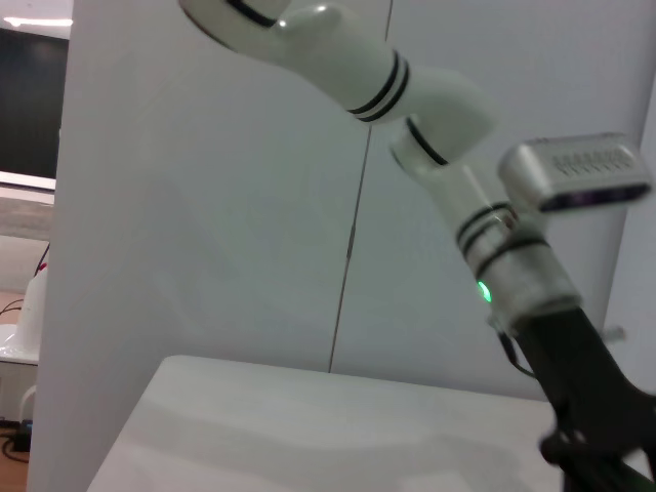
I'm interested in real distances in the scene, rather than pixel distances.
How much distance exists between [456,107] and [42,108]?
357.9 cm

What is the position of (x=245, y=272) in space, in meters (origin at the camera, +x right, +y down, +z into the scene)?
(-0.115, 0.031, 0.795)

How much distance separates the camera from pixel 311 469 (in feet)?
1.823

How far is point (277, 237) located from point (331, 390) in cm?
20.2

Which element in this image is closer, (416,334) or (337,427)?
(337,427)

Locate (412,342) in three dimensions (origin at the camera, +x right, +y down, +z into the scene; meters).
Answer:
(0.104, 0.127, 0.830)

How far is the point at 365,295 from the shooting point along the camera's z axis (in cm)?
81.4

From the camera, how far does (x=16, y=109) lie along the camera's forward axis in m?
3.522

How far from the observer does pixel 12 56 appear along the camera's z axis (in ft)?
11.443

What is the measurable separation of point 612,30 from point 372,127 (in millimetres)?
322

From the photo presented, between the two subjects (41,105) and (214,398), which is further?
(41,105)

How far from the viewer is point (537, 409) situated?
0.786 meters

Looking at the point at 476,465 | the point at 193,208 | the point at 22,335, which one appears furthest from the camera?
the point at 22,335

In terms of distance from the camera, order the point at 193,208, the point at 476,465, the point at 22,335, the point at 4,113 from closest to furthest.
the point at 476,465, the point at 193,208, the point at 22,335, the point at 4,113

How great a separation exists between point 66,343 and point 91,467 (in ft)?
0.564

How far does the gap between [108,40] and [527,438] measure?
0.661 m

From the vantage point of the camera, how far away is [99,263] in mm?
776

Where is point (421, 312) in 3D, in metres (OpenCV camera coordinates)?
(0.116, 0.086, 0.824)

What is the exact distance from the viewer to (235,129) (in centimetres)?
76.6

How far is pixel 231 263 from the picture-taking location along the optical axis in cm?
79.1

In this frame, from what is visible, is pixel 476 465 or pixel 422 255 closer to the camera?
pixel 476 465

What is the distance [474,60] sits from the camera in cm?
77.6

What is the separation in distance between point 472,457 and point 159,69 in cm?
56.0
